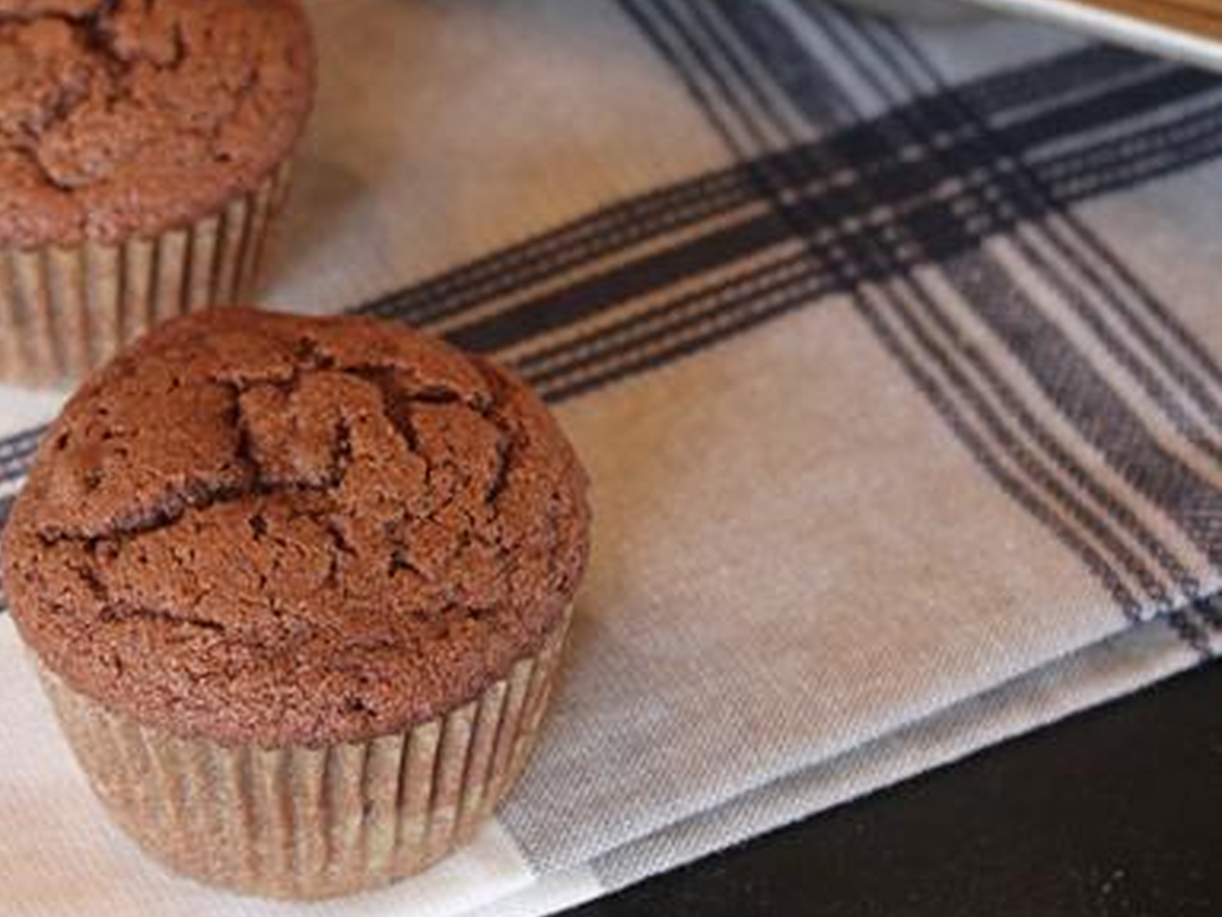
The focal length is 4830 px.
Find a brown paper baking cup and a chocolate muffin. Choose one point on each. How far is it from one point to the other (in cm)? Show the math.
Brown paper baking cup: at (310, 788), depth ≈ 57.8 cm
Chocolate muffin: at (300, 590), depth ≈ 57.5 cm
Difference in the image plane ≈ 2.4 cm
Depth difference = 57.8 − 57.5 = 0.3 cm
Straight-line distance = √(difference in the image plane² + depth difference²) = √(2.4² + 0.3²) = 2.4 cm
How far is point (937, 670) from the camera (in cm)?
63.0
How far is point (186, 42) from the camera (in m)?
0.658
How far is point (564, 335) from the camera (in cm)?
68.3
